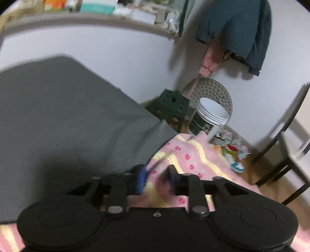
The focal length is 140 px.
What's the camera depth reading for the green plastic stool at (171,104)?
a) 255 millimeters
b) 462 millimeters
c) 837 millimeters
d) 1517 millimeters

c) 837 millimeters

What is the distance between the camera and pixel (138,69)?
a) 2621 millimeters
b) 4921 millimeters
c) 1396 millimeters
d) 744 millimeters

d) 744 millimeters

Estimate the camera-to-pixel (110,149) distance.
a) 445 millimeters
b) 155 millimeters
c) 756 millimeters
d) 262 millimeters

b) 155 millimeters

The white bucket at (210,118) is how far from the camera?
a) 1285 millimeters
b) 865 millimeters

b) 865 millimeters

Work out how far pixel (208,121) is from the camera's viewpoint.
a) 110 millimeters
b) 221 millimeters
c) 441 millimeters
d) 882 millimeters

d) 882 millimeters

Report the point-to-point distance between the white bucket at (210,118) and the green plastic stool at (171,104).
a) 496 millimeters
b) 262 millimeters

b) 262 millimeters

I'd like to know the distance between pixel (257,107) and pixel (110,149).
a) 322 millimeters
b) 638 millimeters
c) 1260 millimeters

c) 1260 millimeters

